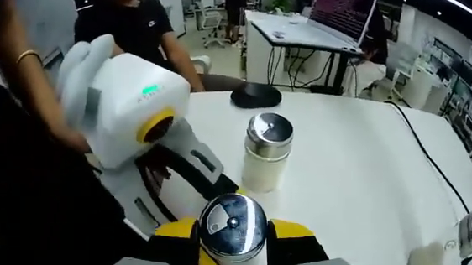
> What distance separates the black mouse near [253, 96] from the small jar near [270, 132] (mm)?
About 195 mm
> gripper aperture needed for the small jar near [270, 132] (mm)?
About 42 mm
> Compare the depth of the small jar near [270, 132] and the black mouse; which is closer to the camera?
The small jar
